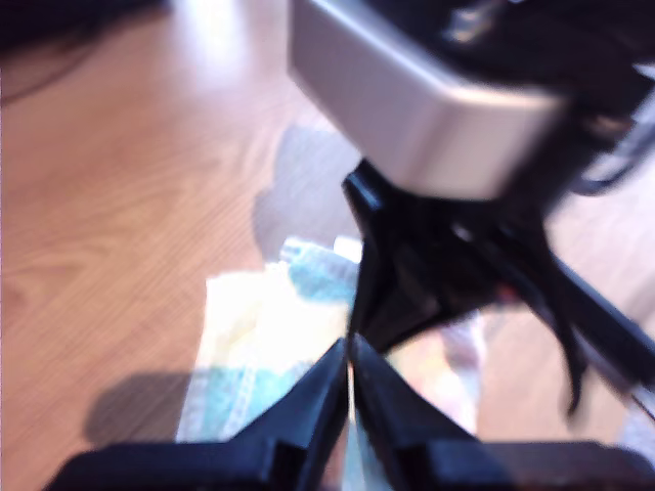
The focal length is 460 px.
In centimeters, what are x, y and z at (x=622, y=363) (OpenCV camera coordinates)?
(7.7, 3.0, 12.5)

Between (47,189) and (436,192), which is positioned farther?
(47,189)

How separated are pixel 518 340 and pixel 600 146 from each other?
19.1cm

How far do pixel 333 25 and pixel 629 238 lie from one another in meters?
0.315

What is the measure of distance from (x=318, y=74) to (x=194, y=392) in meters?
0.172

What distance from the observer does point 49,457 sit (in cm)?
20.3

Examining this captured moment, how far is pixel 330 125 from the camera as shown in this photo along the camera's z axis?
35.0 cm

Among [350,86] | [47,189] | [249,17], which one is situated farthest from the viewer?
[249,17]

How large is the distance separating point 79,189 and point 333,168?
0.161 m

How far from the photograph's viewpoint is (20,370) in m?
0.221

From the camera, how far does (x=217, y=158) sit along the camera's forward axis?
1.033 feet

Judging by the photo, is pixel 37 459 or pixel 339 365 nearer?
pixel 339 365

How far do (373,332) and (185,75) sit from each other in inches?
10.51

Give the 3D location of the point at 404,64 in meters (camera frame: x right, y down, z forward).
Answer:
(0.013, -0.034, 0.086)

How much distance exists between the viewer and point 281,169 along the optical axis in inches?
12.50

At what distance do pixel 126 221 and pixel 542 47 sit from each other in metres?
0.248

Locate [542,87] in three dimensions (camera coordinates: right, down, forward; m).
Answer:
(0.041, -0.032, 0.091)

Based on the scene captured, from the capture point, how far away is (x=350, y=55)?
0.309 feet

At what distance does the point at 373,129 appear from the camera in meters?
0.096

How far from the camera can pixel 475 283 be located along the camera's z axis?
0.489ft

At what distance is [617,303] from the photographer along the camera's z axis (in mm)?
294

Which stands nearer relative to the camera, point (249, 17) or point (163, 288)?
point (163, 288)

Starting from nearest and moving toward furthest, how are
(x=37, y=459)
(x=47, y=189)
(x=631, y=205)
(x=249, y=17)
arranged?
(x=37, y=459) < (x=47, y=189) < (x=631, y=205) < (x=249, y=17)
